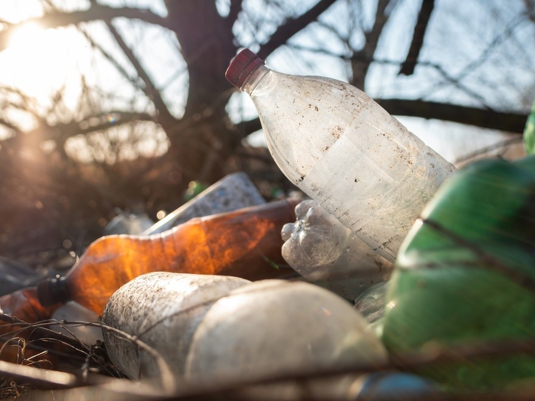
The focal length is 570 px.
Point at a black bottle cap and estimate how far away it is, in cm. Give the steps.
Location: (53, 291)
Edge pixels: (37, 297), (67, 287)
Size in pixels = √((67 - 37)² + (297 - 287)²) = 32 px
Real size ≈ 2.9 cm
Depth = focal length × real size / size in pixels = 570 × 2.9 / 32 = 51.7 cm
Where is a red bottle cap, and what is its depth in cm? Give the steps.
Location: (242, 67)
Edge pixels: (230, 82), (253, 53)
Size in pixels = √((253 - 230)² + (82 - 53)²) = 37 px
Real size ≈ 2.9 cm
Depth = focal length × real size / size in pixels = 570 × 2.9 / 37 = 44.7 cm
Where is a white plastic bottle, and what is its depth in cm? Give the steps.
Location: (343, 151)
Edge pixels: (234, 59), (418, 214)
Size in pixels = √((418 - 234)² + (214 - 59)²) = 241 px
Real size ≈ 19.3 cm
Depth = focal length × real size / size in pixels = 570 × 19.3 / 241 = 45.6 cm
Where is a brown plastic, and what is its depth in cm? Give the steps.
Location: (179, 253)
Edge pixels: (39, 288), (293, 219)
Size in pixels = √((293 - 39)² + (288 - 219)²) = 263 px
Real size ≈ 25.2 cm
Depth = focal length × real size / size in pixels = 570 × 25.2 / 263 = 54.6 cm
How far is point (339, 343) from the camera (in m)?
0.297
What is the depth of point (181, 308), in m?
0.348
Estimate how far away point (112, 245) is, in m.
0.564
